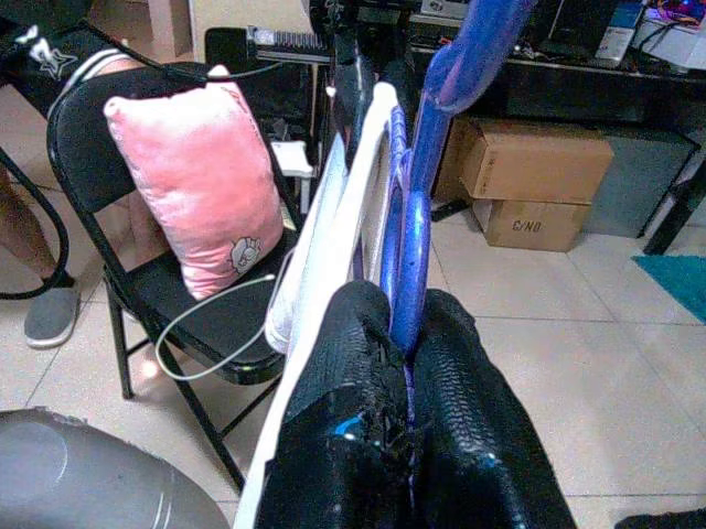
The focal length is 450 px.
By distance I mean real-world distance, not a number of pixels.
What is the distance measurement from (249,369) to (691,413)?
1.211 meters

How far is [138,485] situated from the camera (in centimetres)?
32.8

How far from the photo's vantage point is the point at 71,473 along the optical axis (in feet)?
0.938

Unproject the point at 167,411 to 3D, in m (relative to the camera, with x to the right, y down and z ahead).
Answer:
(-0.459, 0.381, 1.110)

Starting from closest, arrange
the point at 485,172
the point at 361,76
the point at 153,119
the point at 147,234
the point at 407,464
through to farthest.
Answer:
the point at 407,464 → the point at 361,76 → the point at 153,119 → the point at 147,234 → the point at 485,172

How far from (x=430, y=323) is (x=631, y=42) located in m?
1.872

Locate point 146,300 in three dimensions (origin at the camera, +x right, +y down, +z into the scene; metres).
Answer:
(-0.395, 0.077, 0.858)

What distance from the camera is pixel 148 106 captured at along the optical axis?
2.348 feet

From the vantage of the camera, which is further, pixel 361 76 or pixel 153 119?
pixel 153 119

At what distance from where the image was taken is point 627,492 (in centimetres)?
100.1

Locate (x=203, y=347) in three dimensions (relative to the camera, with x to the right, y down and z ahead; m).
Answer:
(-0.261, 0.156, 0.789)

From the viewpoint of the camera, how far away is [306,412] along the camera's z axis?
0.063 m

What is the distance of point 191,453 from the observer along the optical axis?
3.374 feet

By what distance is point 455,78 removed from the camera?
6.6cm

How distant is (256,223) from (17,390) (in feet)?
2.642

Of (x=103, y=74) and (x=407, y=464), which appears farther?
(x=103, y=74)

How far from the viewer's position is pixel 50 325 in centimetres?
122.7

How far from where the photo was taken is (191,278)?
84.4 cm

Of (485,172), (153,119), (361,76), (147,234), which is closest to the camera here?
(361,76)

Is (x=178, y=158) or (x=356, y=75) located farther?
(x=178, y=158)

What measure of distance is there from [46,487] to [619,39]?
5.522ft

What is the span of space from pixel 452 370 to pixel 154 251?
1.033 m

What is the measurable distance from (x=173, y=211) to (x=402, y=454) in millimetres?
775
